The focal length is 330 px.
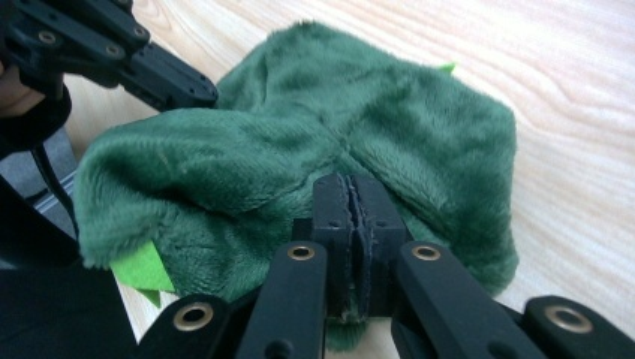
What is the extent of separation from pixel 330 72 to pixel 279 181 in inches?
2.82

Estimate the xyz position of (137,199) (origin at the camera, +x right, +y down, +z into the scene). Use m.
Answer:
(-0.053, 0.006, 0.096)

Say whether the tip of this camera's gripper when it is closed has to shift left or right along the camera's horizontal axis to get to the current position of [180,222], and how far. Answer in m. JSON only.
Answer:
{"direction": "left", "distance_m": 0.050}

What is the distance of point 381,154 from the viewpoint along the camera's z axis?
117 mm

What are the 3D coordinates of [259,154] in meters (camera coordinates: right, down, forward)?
(-0.019, -0.008, 0.107)

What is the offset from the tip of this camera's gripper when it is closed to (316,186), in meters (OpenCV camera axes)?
(-0.009, -0.004, -0.016)

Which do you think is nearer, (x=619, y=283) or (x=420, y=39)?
(x=619, y=283)

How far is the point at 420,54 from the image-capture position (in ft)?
0.710

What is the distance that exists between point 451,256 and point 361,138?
0.201ft

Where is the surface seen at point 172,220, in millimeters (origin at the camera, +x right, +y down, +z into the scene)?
(-43, 12, 97)

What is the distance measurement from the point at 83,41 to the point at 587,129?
24.0 cm

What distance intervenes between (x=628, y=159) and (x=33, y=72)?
0.272m

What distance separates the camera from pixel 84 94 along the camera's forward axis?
297 millimetres

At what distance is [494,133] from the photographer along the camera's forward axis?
0.122 m

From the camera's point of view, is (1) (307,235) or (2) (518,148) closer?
(1) (307,235)

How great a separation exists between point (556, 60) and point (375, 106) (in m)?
0.131

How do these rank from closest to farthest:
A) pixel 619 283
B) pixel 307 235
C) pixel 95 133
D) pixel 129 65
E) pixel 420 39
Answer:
pixel 307 235 → pixel 619 283 → pixel 129 65 → pixel 420 39 → pixel 95 133

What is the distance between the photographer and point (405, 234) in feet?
0.250

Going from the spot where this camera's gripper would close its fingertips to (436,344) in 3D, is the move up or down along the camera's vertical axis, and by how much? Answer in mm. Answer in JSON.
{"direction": "down", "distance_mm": 20}

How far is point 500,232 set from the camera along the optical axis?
0.094 metres

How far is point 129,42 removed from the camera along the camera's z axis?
0.152 meters

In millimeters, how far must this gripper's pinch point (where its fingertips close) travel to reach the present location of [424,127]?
47

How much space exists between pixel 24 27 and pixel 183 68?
0.201 ft

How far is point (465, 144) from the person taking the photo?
124 millimetres

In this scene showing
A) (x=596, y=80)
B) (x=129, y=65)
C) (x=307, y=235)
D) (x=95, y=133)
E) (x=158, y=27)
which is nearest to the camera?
(x=307, y=235)

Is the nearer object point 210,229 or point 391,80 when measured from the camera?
point 210,229

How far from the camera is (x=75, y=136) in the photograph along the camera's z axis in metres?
0.265
